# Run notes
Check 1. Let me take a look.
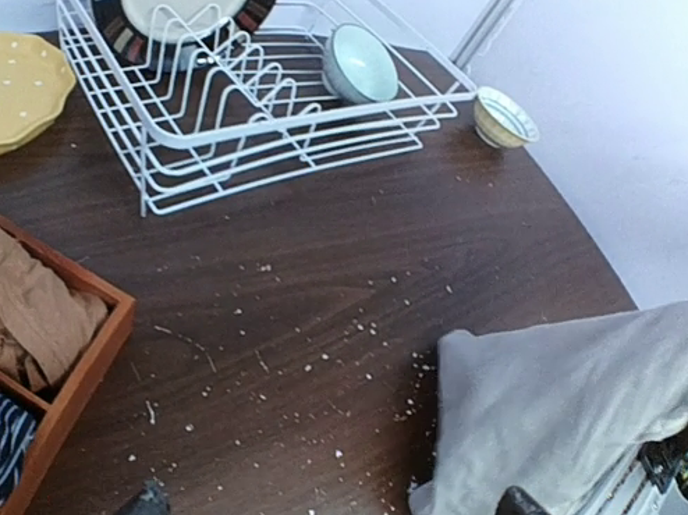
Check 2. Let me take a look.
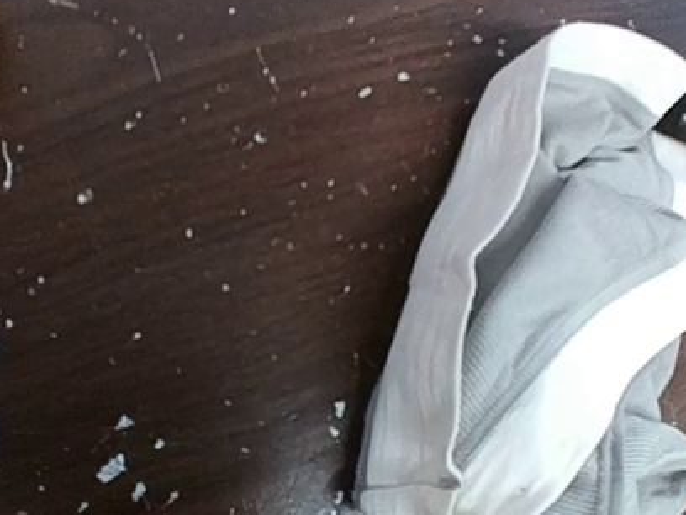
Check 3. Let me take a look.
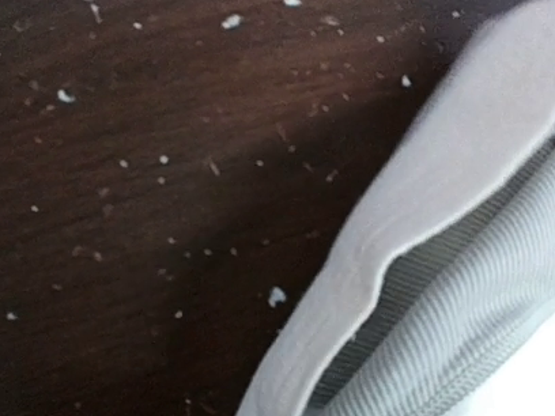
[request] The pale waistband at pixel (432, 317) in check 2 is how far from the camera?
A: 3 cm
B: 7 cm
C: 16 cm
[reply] C
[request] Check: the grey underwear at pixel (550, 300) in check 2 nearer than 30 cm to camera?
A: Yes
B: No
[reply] A
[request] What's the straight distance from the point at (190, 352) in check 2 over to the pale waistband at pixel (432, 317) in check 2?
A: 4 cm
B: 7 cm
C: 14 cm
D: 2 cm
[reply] B
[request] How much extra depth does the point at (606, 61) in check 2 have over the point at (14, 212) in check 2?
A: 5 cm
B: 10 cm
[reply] A
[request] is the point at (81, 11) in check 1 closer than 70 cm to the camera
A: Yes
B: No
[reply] A
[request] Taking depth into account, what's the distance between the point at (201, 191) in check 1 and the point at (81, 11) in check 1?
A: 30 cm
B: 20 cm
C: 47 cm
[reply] B
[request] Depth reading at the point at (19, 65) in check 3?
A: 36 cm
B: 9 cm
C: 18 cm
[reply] B
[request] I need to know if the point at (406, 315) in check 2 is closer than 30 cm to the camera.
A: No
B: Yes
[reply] B
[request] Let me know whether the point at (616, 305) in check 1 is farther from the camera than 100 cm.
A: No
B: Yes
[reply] A
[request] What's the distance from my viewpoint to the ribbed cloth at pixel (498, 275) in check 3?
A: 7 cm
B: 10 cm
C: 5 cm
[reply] B
